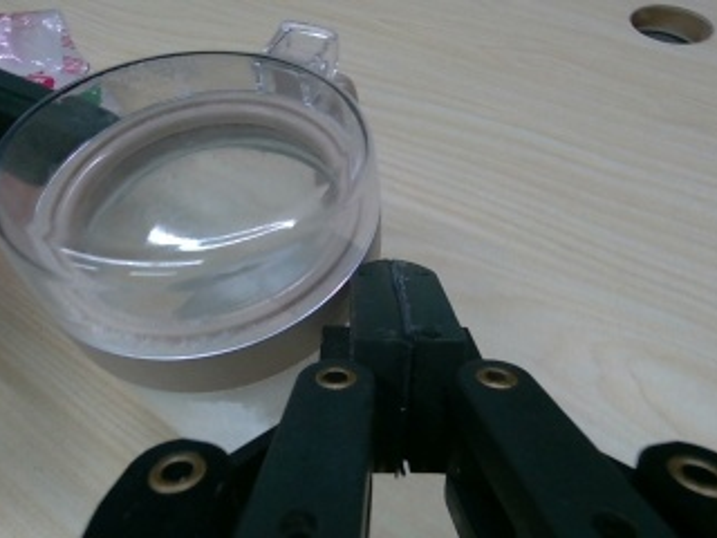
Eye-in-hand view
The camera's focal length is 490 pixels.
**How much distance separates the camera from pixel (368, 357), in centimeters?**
7.6 cm

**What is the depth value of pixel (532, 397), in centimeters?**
6.7 cm

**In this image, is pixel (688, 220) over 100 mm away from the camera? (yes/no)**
yes

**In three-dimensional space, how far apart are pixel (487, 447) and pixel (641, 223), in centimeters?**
20.1 cm

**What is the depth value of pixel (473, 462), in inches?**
2.7 in

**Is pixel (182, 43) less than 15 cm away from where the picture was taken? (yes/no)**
no

